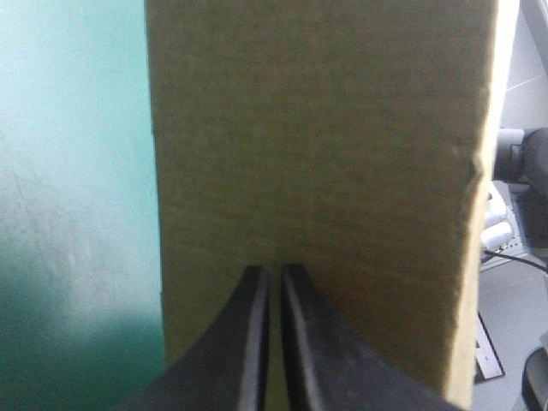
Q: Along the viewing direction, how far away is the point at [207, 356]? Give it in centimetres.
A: 7.3 centimetres
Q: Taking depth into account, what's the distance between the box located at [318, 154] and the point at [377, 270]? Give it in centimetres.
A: 3.4 centimetres
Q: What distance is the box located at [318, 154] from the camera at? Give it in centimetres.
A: 11.3 centimetres
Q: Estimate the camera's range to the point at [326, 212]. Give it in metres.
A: 0.114 metres
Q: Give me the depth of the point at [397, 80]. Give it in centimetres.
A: 10.1 centimetres
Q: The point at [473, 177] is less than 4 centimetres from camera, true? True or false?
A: false
